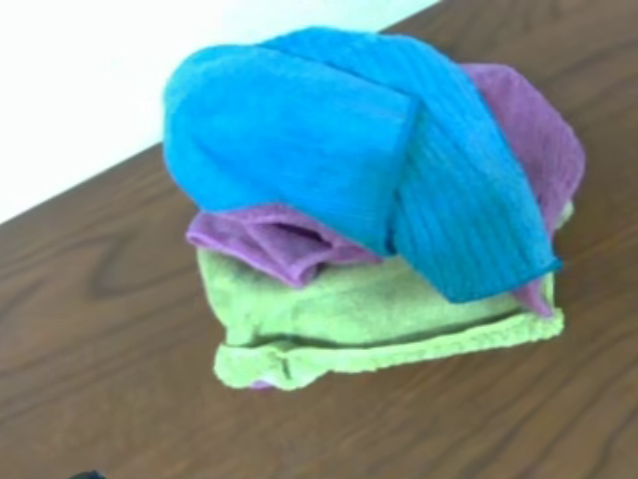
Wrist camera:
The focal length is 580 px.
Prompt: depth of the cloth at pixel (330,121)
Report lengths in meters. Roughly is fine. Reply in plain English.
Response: The range from the camera to the cloth at pixel (330,121) is 0.25 m.

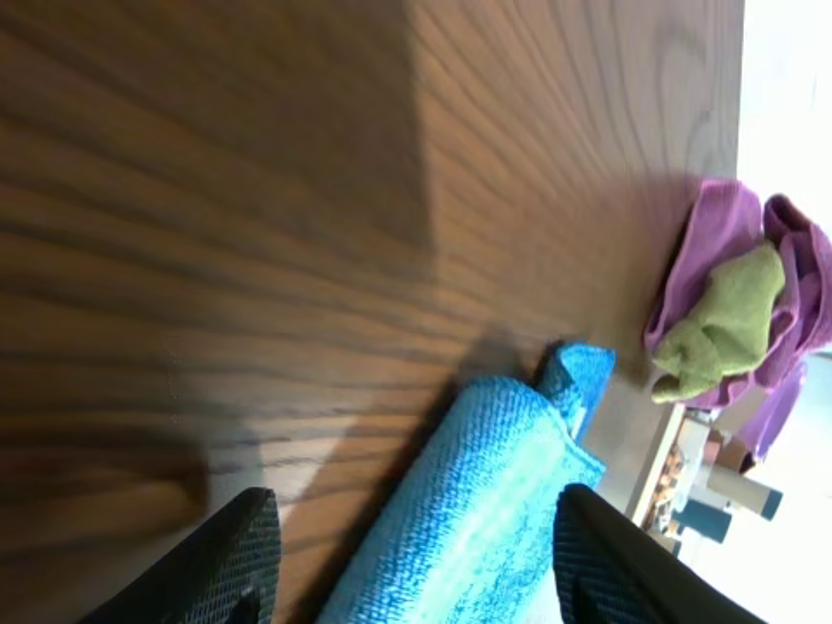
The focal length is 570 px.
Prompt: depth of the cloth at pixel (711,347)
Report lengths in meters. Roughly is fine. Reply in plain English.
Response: The range from the camera to the cloth at pixel (711,347) is 0.40 m.

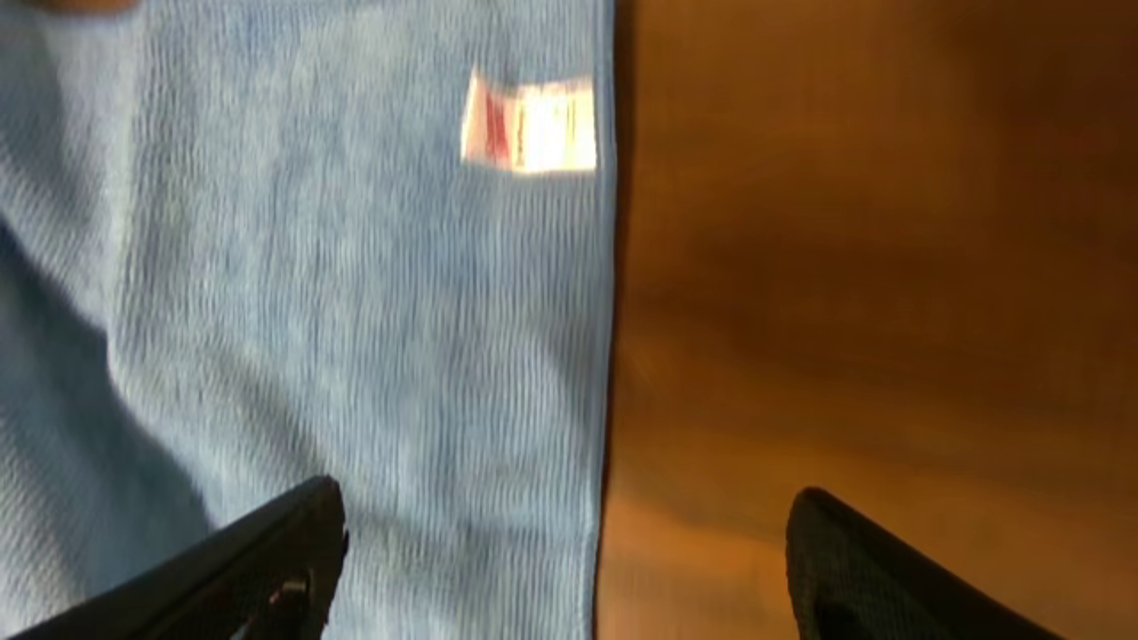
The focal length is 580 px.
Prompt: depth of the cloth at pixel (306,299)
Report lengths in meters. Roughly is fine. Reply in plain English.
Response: The range from the camera to the cloth at pixel (306,299) is 0.16 m.

